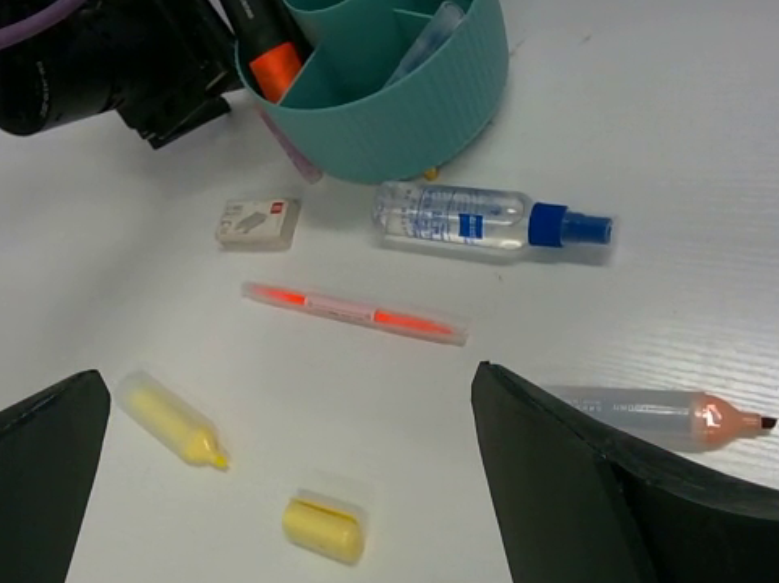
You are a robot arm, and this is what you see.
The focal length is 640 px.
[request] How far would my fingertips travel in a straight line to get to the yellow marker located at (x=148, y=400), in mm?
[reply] roughly 283 mm
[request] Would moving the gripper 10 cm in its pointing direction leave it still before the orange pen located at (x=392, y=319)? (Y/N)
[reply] Y
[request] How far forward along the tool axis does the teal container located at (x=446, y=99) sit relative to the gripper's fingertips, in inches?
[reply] Close to 8 in.
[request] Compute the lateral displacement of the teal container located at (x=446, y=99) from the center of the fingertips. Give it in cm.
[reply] 8 cm to the right, roughly.
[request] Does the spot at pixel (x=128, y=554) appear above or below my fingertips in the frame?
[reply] The spot at pixel (x=128, y=554) appears below the fingertips in the frame.
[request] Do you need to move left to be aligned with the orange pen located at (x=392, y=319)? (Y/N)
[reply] N
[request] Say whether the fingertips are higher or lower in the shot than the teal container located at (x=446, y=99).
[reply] The fingertips are lower in the shot.
